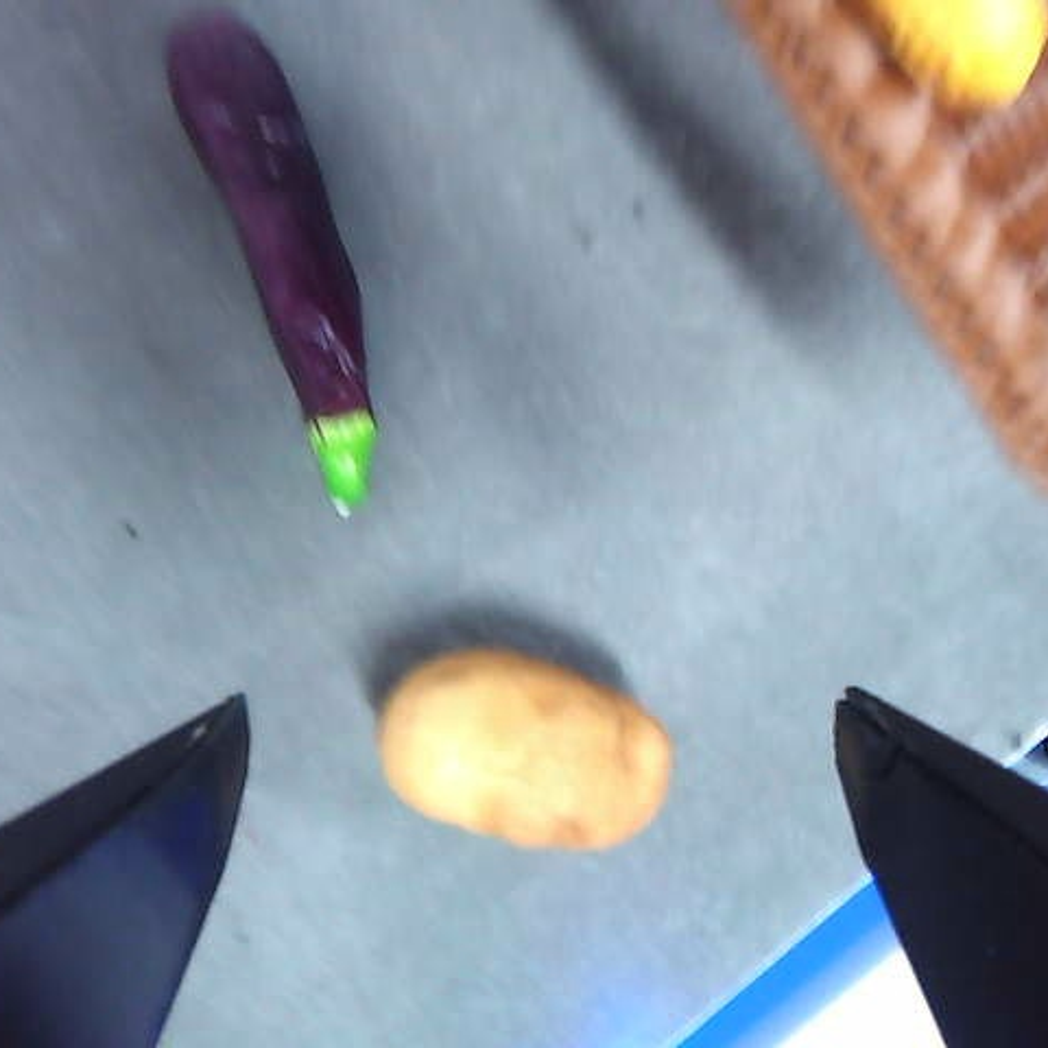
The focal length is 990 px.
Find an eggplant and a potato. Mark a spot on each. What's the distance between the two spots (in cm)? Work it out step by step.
Eggplant: pixel (230, 88), depth ≈ 31.8 cm
Potato: pixel (501, 743), depth ≈ 29.0 cm
Gap in the image plane ≈ 22.1 cm
Depth gap = 31.8 - 29.0 = 2.8 cm
Total distance = √(gap in the image plane² + depth gap²) = √(22.1² + 2.8²) = 22.3 cm
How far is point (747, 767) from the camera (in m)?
0.358
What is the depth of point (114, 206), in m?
0.344
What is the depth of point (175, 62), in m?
0.325
